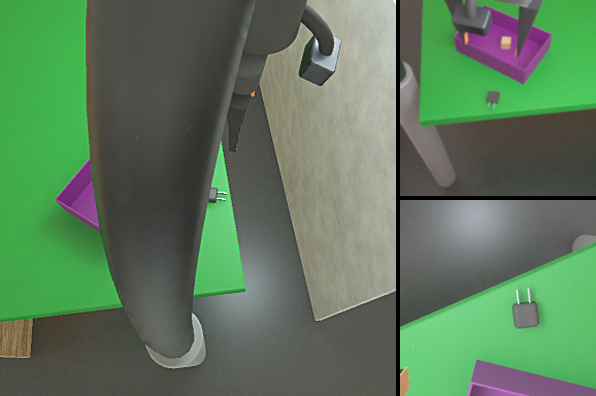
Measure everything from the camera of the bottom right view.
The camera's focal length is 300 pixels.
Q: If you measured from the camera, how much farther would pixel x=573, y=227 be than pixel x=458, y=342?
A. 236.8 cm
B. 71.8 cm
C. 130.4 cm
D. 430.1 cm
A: B. 71.8 cm
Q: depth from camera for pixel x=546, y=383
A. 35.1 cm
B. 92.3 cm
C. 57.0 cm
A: A. 35.1 cm
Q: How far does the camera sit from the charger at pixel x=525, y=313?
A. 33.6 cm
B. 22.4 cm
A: A. 33.6 cm
